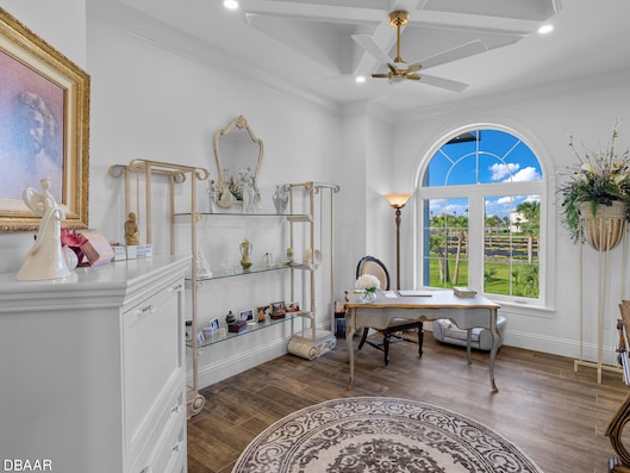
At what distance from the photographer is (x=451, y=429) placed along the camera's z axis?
2387 mm

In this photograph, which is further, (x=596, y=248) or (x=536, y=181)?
(x=536, y=181)

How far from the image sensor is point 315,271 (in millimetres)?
4034

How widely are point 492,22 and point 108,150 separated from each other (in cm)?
302

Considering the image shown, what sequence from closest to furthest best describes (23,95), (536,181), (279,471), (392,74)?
(23,95), (279,471), (392,74), (536,181)

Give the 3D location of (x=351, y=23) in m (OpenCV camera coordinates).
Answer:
(0.29, -1.61, 2.57)

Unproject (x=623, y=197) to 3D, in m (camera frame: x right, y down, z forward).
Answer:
(2.73, -0.35, 2.87)

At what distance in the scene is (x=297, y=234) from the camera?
408cm

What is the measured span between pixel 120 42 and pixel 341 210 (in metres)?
2.94

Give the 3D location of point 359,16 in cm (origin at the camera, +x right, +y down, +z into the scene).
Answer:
(32, -159, 245)

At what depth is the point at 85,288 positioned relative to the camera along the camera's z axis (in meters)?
0.98

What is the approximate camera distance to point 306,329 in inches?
165

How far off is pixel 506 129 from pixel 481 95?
1.70 ft

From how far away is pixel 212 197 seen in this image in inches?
124

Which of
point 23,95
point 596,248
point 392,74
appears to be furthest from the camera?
point 596,248

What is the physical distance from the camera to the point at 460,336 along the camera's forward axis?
3920mm

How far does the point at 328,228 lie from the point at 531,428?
2.91m

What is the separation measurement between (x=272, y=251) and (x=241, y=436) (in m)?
1.84

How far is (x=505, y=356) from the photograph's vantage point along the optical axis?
146 inches

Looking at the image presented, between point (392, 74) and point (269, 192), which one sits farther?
point (269, 192)

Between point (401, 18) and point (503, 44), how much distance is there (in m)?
1.19

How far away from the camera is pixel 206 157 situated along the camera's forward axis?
10.5 feet
